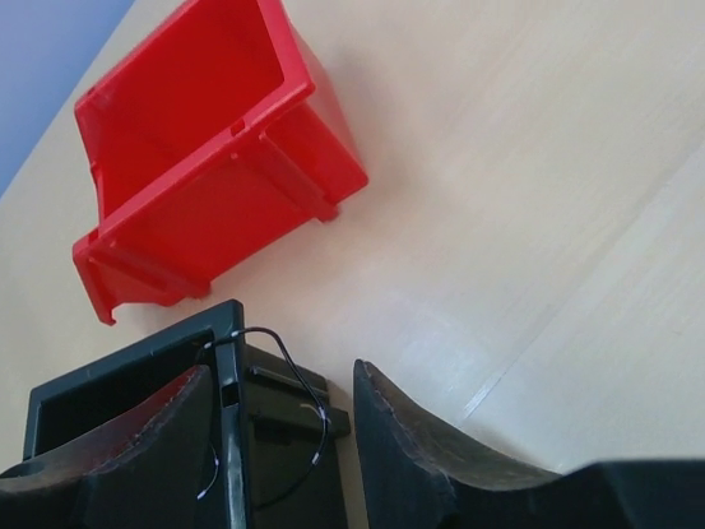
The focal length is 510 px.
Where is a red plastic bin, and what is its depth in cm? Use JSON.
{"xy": [218, 145], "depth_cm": 20.3}
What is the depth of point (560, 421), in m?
0.175
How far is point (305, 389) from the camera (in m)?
0.200
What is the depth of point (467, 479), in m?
0.063
